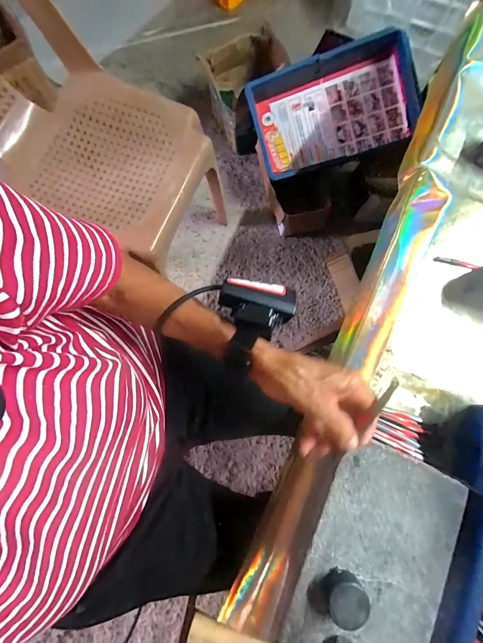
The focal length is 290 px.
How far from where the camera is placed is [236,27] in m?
1.097

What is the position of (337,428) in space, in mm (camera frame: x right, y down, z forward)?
(78, 87, 239)

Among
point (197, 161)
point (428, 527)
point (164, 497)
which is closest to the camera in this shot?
point (428, 527)

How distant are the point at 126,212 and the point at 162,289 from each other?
384 millimetres

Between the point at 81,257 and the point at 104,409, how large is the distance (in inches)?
4.87

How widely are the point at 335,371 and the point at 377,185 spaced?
0.810m

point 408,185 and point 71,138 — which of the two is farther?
point 71,138

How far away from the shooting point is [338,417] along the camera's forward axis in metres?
0.235

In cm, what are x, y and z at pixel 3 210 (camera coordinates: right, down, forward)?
(-13.3, -6.2, 16.4)

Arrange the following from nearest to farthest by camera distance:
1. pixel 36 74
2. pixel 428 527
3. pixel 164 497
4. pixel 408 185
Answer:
pixel 428 527 → pixel 164 497 → pixel 408 185 → pixel 36 74

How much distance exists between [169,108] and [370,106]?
570 mm

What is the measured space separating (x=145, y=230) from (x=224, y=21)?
1.070 metres

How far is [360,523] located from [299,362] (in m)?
0.194

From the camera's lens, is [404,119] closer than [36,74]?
Yes

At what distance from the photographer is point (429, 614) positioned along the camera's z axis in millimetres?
284

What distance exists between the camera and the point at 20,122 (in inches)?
22.43

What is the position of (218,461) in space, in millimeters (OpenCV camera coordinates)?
(-69, 418, 876)

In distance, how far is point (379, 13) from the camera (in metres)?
0.987

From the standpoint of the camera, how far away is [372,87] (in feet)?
2.638

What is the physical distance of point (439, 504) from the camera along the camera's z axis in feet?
0.988

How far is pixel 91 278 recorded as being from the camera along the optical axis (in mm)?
230

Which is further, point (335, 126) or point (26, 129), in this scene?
point (335, 126)

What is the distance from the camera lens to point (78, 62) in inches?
23.94
